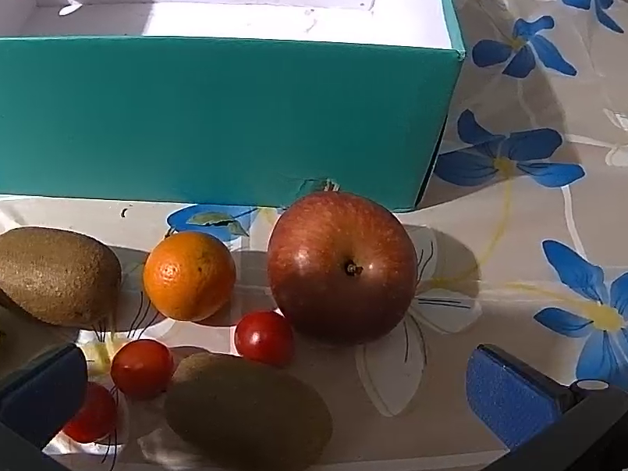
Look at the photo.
When resizing the outline of the teal cardboard box at pixel (256, 41) to match the red apple, would a scale factor below 1 be an error?
Answer: no
Would placing the teal cardboard box at pixel (256, 41) require less free space than placing the red apple?
Answer: no
